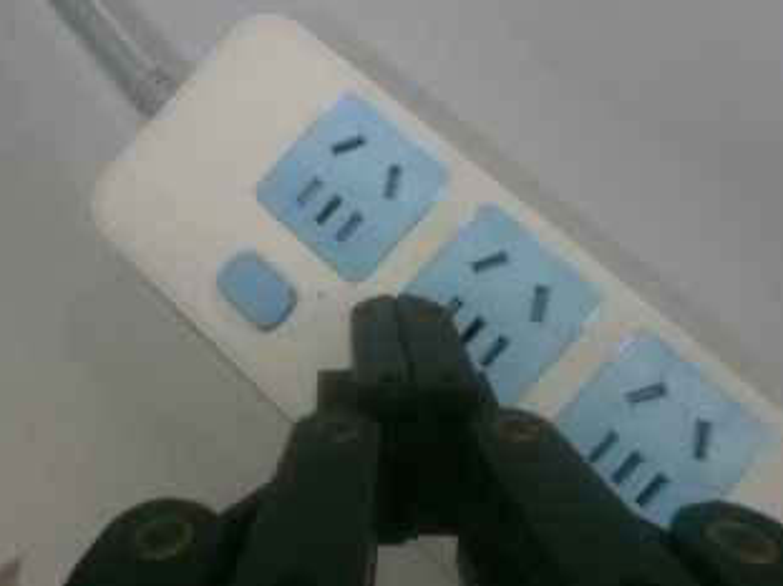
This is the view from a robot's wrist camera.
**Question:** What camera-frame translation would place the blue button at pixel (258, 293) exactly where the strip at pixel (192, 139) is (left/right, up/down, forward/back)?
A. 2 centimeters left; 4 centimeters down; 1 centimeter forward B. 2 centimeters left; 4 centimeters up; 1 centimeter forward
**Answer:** B.

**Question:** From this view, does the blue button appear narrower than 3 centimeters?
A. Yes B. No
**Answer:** A.

